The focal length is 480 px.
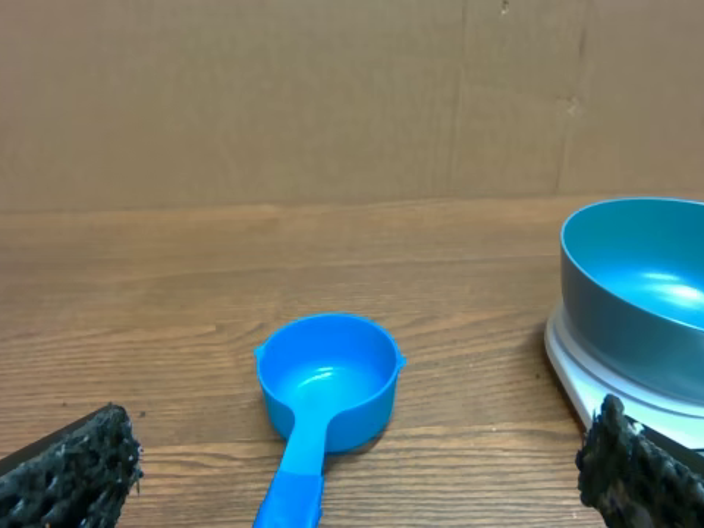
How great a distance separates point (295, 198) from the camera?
621 mm

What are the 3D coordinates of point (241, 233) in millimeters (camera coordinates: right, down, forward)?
(-125, -34, 547)

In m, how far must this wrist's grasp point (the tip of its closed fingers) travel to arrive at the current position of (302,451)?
0.154

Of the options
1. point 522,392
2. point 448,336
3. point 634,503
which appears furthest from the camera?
point 448,336

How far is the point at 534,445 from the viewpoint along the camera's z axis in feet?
0.943

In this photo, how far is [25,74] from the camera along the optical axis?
539 mm

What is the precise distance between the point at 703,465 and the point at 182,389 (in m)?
0.325

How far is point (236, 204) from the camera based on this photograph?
2.027ft

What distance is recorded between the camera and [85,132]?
57.3 centimetres

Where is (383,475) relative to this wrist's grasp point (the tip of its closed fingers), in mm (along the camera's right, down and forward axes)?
(16, 88, 178)

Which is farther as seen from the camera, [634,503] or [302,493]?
[302,493]

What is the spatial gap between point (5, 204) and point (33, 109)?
0.137m

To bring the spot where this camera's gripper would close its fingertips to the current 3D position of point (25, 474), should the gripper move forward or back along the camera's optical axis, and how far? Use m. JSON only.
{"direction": "back", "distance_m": 0.026}

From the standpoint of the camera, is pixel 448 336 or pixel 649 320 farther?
pixel 448 336

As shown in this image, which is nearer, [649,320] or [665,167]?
[649,320]

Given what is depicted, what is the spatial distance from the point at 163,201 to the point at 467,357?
1.460 ft

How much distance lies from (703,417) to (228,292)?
369 mm

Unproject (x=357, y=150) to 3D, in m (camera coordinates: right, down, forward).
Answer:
(0.007, -0.141, 0.593)

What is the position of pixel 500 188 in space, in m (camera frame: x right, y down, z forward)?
(0.197, -0.100, 0.622)

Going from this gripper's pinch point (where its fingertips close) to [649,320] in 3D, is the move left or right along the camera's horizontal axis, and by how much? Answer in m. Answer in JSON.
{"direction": "right", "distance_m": 0.149}

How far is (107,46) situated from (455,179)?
0.430m

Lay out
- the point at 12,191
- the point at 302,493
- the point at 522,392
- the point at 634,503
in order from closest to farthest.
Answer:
the point at 634,503 < the point at 302,493 < the point at 522,392 < the point at 12,191

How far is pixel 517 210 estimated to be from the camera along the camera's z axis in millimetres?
583

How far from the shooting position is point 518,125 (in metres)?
0.583

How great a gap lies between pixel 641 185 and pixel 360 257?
1.371 ft

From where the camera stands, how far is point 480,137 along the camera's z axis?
589mm

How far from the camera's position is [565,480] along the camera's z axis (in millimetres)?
266
